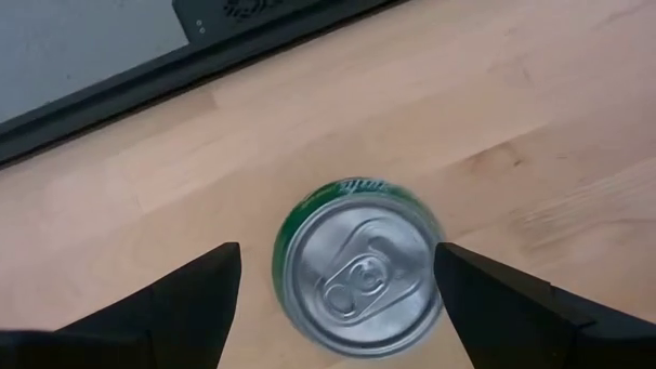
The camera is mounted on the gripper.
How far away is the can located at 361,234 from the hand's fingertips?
0.4 in
